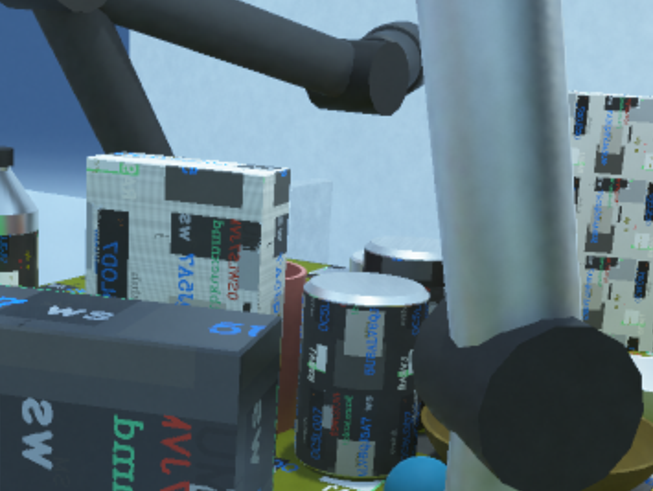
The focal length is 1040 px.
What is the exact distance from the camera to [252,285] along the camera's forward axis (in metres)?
0.50

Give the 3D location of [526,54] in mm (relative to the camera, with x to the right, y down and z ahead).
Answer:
(68, -65, 356)

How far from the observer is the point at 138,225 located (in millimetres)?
513

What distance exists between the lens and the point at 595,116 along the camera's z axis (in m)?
0.89

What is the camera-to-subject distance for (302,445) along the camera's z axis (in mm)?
606

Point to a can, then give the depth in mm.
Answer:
(357, 374), 579 mm

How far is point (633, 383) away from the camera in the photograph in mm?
380

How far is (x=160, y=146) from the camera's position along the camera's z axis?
0.82 meters

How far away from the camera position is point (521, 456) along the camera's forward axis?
373mm

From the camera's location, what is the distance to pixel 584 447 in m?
0.38
